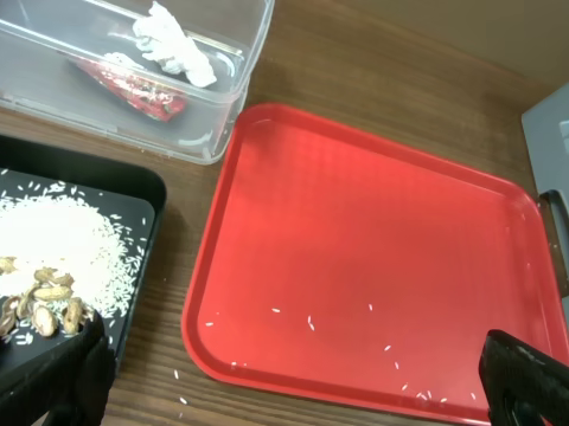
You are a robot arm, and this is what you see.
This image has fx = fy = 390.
Point (465, 115) is how far from the camera? Round it.
Answer:
Around 22 in
How far away from the viewer does point (293, 335) sit? Round it.
Answer:
Around 14 in
What's the depth to point (200, 46)? Round it.
Answer:
Around 18 in
